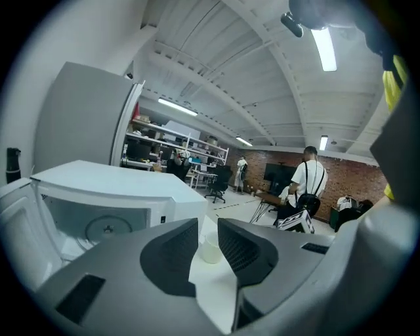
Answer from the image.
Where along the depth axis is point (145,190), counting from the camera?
Close to 21.8 cm.
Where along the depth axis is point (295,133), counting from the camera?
Close to 292.6 cm.
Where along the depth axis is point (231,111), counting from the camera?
Close to 297.4 cm.
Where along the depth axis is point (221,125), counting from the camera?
Close to 426.4 cm.
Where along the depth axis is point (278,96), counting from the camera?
Close to 169.9 cm.
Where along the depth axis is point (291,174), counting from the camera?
Close to 344.3 cm.
